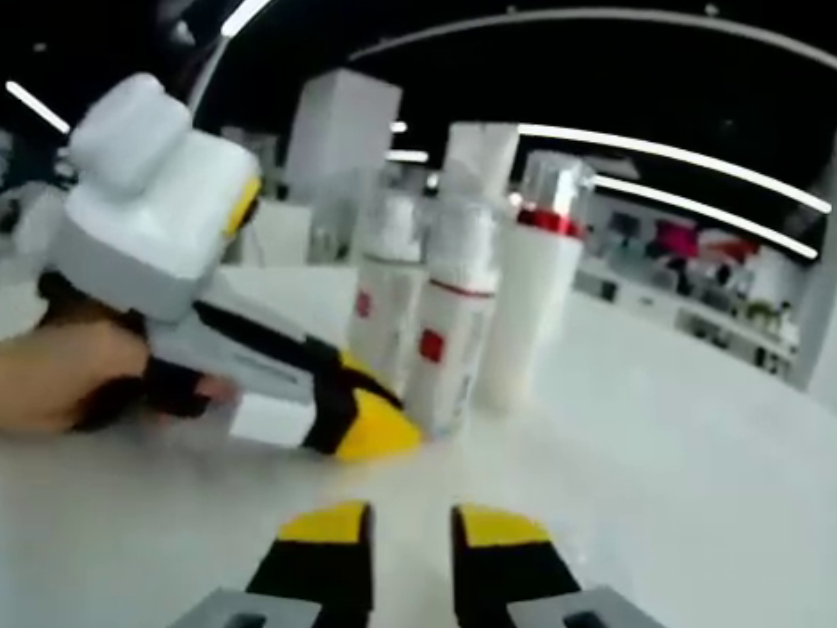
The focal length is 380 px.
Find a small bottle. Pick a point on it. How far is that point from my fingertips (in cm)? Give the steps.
Where the fingertips would meet: at (447, 495), depth ≈ 12.8 cm
Small bottle: at (458, 297), depth ≈ 17.5 cm
Ahead = object depth − fingertip depth = 17.5 − 12.8 = 4.7 cm
Right of the fingertips ≈ 0.9 cm
Down from the fingertips ≈ -7.5 cm
Distance = √(ahead² + right² + down²) = √(4.7² + 0.9² + (-7.5)²) = 8.9 cm
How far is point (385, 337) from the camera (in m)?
0.222
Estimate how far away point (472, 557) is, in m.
0.078
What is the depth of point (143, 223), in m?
0.093
